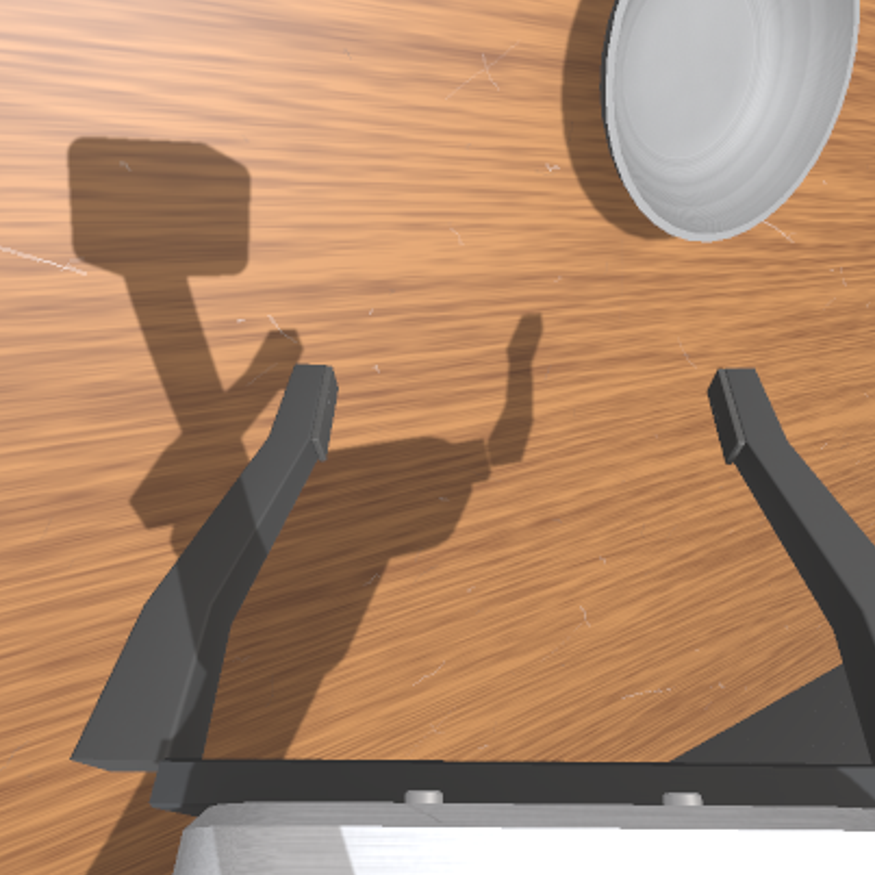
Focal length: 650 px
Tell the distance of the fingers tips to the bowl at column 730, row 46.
17 centimetres
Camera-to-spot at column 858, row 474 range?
43 centimetres
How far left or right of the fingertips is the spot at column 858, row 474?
right: 24 centimetres
